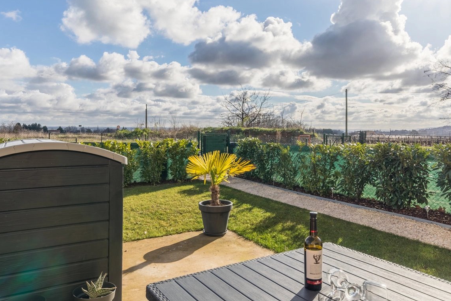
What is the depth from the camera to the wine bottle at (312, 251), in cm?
143.1
